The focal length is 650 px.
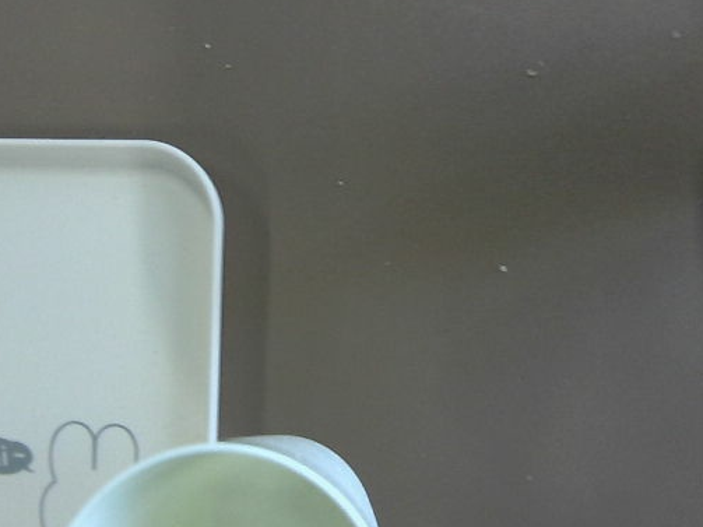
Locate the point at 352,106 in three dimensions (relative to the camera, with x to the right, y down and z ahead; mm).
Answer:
(1, -64, 262)

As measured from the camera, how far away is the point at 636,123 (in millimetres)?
246

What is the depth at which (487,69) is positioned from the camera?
0.254 m

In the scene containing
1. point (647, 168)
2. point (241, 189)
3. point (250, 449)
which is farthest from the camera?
point (241, 189)

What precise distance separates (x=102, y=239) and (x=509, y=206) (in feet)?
0.566

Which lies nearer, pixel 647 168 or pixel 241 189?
pixel 647 168

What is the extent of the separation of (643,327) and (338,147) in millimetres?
136

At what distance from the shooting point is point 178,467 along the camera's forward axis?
0.200 m

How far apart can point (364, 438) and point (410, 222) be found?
8.9cm

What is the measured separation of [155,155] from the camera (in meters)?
0.268

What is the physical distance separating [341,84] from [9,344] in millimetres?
188

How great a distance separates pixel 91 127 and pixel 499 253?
18.3cm

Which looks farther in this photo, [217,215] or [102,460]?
[102,460]

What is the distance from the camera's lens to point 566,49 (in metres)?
0.249

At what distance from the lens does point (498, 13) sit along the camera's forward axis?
25.3 cm

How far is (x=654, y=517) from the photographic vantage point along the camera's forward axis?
24.9 cm

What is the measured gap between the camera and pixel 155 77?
0.903ft

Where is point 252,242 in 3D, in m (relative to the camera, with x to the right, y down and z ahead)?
(-0.042, -0.009, 0.270)

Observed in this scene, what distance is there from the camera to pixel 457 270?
258 millimetres

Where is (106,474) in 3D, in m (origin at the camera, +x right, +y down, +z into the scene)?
(-0.107, 0.092, 0.282)

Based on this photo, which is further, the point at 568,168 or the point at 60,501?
the point at 60,501

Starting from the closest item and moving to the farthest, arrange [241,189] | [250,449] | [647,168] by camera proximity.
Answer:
1. [250,449]
2. [647,168]
3. [241,189]

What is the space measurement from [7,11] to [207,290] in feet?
0.524
